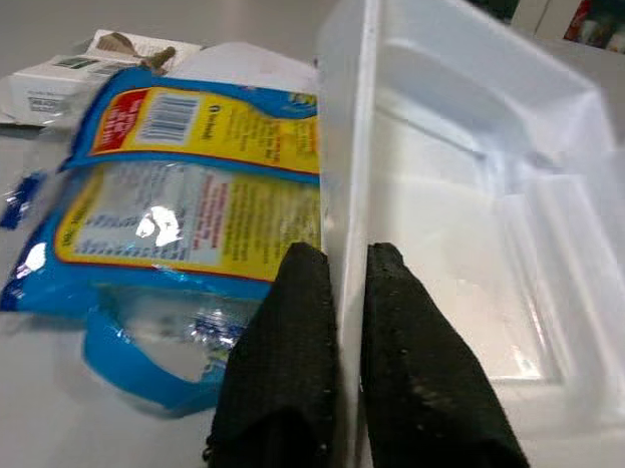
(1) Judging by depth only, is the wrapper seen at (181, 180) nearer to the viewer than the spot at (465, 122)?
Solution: yes
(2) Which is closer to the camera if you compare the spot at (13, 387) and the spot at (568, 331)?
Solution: The spot at (13, 387) is closest.
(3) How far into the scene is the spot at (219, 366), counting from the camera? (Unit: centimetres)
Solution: It's roughly 10.4 centimetres from the lens.
